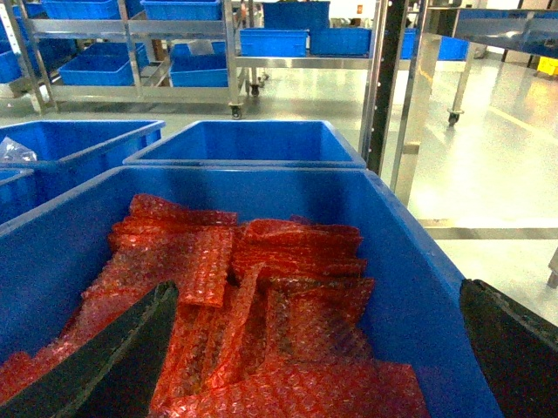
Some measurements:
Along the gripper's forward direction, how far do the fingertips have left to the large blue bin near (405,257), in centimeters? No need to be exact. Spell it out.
Fifteen centimetres
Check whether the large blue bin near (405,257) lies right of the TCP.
Yes
